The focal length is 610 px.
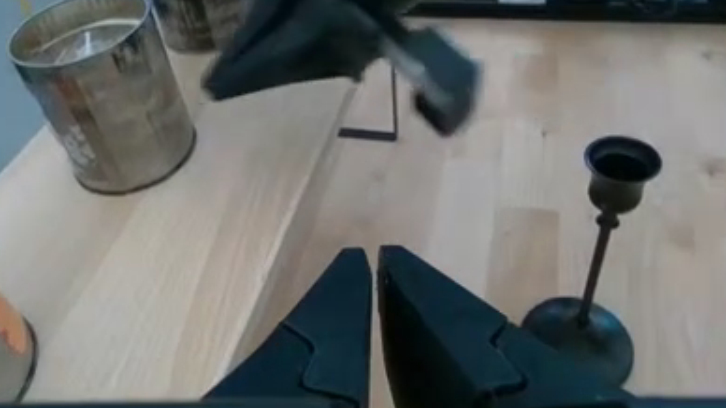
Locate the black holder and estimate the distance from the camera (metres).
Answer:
(580,335), 0.402 metres

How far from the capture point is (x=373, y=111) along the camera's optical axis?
59.9cm

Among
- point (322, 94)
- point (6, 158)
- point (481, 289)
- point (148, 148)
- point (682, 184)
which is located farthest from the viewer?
point (6, 158)

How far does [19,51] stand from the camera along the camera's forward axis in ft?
0.95

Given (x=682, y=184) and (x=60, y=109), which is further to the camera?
(x=682, y=184)

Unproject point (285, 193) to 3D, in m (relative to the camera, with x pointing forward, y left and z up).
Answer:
(0.326, 0.043, 0.006)

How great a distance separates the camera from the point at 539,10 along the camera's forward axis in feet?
2.24

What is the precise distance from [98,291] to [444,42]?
202mm

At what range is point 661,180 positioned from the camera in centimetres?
50.8

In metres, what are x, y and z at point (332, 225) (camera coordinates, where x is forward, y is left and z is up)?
(0.503, 0.027, -0.017)

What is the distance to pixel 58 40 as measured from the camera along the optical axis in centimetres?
30.6

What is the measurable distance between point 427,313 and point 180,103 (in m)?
0.29

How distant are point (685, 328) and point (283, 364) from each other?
1.376ft

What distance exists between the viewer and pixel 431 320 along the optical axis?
7.7 centimetres

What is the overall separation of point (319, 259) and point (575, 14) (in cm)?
41.6

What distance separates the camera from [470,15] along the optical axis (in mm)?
700

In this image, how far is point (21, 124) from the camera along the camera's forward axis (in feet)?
6.83

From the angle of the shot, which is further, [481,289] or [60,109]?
[481,289]
